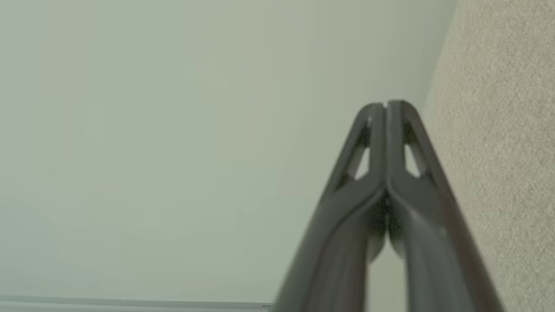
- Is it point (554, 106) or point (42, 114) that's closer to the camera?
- Point (554, 106)
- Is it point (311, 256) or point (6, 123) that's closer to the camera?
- Point (311, 256)
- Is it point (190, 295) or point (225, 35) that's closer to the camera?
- Point (225, 35)
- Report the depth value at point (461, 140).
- 0.348m
